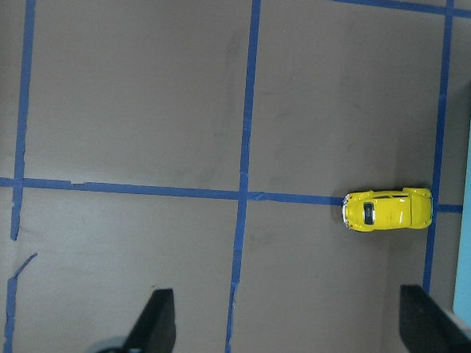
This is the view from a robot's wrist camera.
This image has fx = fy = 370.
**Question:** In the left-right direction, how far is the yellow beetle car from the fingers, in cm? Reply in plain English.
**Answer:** With respect to the gripper tips, the lateral displacement of the yellow beetle car is 11.4 centimetres right.

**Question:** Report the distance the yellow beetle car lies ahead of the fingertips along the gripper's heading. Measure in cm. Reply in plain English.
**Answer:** Projected onto the approach axis, the distance from the fingertips to the yellow beetle car comes to 25.7 centimetres.

